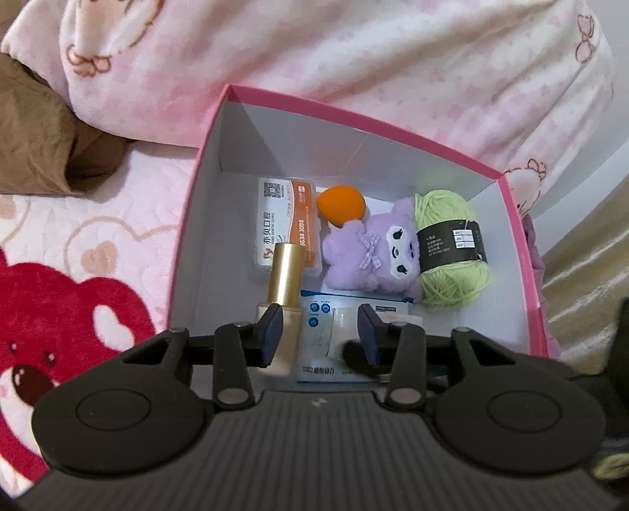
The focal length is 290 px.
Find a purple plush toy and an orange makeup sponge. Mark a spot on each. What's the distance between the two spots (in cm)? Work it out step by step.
Purple plush toy: pixel (373, 252), depth ≈ 25.5 cm
Orange makeup sponge: pixel (341, 203), depth ≈ 26.3 cm
Gap across the image ≈ 5.2 cm
Depth gap = 26.3 − 25.5 = 0.8 cm
Total distance = √(gap across the image² + depth gap²) = √(5.2² + 0.8²) = 5.3 cm
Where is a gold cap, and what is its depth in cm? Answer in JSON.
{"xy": [285, 275], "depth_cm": 20.5}
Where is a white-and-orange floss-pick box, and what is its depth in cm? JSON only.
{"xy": [289, 220], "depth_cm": 23.5}
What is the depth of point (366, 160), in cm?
26.2
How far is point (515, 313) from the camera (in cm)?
23.0
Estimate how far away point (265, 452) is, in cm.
4.4
